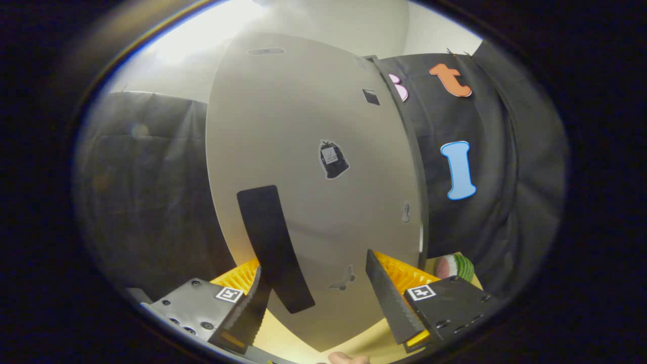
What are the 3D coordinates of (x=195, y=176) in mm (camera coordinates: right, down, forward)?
(-670, -69, 642)

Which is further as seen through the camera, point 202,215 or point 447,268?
point 202,215

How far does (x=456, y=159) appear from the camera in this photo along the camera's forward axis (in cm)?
57.5

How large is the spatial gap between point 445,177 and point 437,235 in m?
0.342

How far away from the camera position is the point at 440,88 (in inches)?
20.37

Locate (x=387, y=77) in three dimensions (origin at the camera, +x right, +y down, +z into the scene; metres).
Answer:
(0.146, -0.311, 0.297)

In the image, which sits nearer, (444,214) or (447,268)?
(447,268)

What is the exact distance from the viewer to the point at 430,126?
61.4 centimetres

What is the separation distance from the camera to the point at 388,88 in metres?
0.295

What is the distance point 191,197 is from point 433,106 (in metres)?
1.276

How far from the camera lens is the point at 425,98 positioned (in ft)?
1.922

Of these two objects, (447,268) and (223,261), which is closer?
(447,268)

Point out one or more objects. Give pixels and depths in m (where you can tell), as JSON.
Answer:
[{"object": "dark sticker", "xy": [332, 159]}, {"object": "small black square sticker", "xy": [371, 97]}, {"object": "watermelon-slice toy", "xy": [455, 266], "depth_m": 0.436}, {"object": "pale wooden tabletop", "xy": [356, 341]}, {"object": "faint grey butterfly sticker", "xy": [343, 279]}, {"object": "long black handle strip", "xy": [271, 242]}]

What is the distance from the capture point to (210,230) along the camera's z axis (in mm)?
676

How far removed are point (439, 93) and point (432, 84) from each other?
73 mm

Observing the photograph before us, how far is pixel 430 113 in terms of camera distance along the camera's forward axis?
59.5cm

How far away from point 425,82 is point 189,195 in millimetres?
1344

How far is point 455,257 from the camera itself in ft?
1.621
